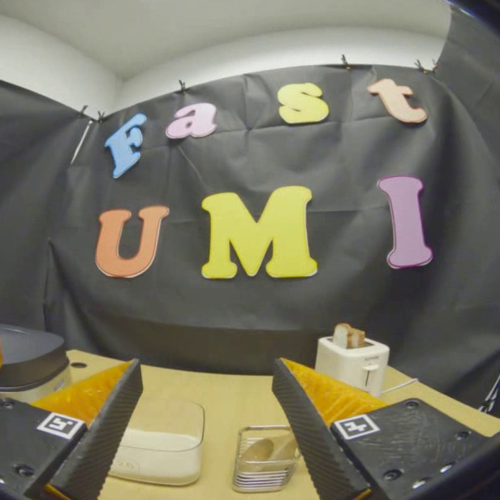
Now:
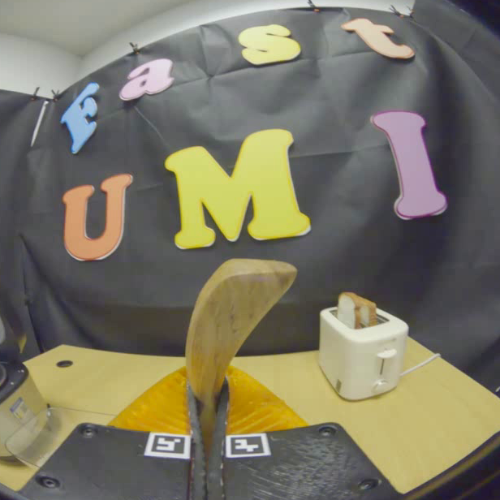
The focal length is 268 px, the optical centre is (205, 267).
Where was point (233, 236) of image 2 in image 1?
[252, 272]
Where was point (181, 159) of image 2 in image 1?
[216, 202]
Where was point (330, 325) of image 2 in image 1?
[326, 346]
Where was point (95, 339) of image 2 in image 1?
[106, 348]
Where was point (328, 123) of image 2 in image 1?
[342, 184]
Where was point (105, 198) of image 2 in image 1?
[141, 224]
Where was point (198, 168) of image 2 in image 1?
[230, 212]
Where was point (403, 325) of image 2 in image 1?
[386, 348]
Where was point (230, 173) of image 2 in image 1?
[256, 219]
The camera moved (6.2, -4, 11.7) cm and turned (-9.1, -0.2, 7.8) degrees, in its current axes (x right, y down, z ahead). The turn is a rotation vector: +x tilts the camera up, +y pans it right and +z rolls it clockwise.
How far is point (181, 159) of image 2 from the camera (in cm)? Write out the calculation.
In image 1: (216, 202)
Lens distortion: too large to triangulate
Depth by eye ≈ 68.5 cm
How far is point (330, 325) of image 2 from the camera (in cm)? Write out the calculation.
In image 1: (326, 346)
Lens distortion: too large to triangulate
Depth by eye ≈ 48.0 cm
